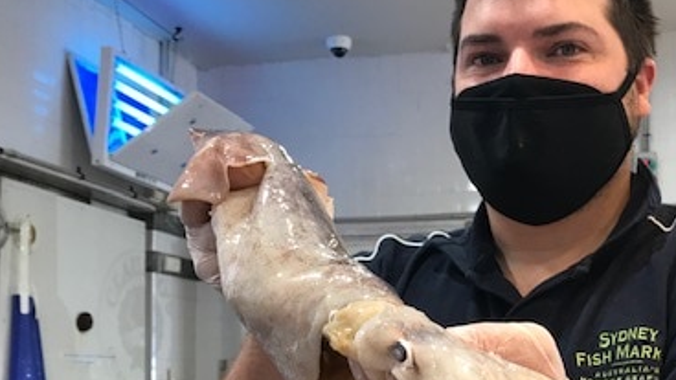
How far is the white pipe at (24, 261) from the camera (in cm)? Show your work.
Edges: (26, 220), (24, 314)
Real size ≈ 38.6 cm
Size in pixels = √((26 - 24)² + (314 - 220)²) = 94 px
Focal length ≈ 920 px
Distance from the camera = focal length × real size / size in pixels = 920 × 38.6 / 94 = 377.8 cm
